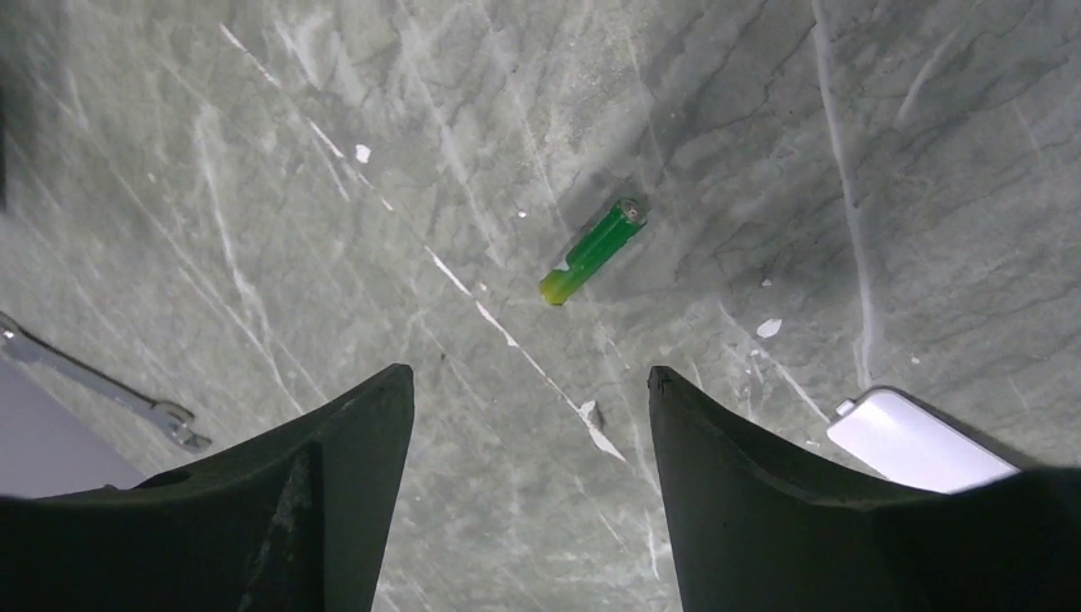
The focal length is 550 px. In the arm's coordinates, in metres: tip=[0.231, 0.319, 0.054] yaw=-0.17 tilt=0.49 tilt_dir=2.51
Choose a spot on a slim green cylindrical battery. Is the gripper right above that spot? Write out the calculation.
Slim green cylindrical battery: at (621, 223)
Spot straight below the gripper: (590, 288)
Gap right in the picture ≈ 0.009 m
Gap up in the picture ≈ 0.028 m
Picture right, in the arm's axes = (cos(yaw), sin(yaw)) = (cos(-0.17), sin(-0.17)) = (0.986, -0.169)
Picture up, in the arm's axes = (-sin(yaw), cos(yaw)) = (0.169, 0.986)
Move = gap right * picture right + gap up * picture up = 0.009 * (0.986, -0.169) + 0.028 * (0.169, 0.986) = (0.014, 0.026) m
New position = tip + move = (0.231, 0.319) + (0.014, 0.026) = (0.245, 0.345) m
Distance to move = sqrt(0.014^2 + 0.026^2) = 0.030 m
Lined up (within 0.02 m)? 0.030 >= 0.02, so no
